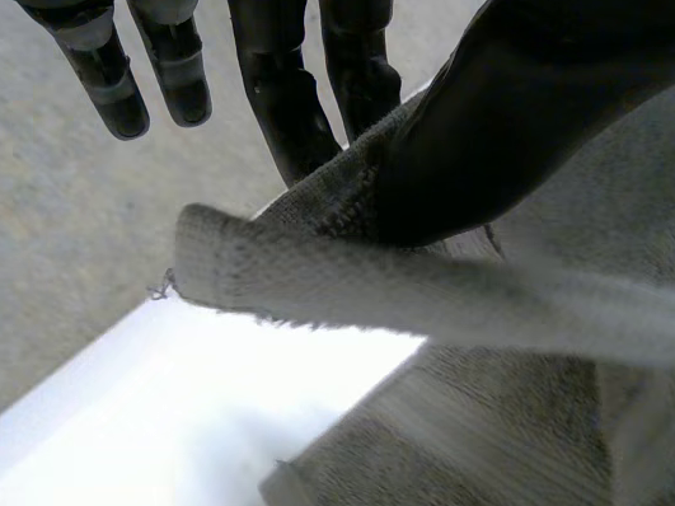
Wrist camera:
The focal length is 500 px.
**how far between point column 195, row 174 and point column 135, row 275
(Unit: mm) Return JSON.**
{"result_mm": 141}

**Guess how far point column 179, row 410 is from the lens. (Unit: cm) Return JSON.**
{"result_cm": 35.6}

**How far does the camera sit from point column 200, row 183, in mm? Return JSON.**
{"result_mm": 622}

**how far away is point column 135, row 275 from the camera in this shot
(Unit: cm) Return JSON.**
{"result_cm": 59.1}

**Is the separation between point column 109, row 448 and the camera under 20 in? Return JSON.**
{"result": true}

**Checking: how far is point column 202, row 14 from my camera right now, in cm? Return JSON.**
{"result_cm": 60.0}

